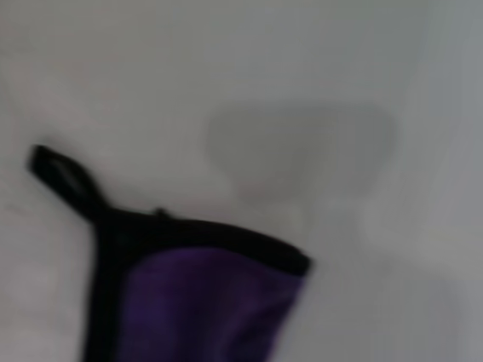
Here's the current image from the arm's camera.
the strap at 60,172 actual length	50 mm.
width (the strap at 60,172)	19 mm.
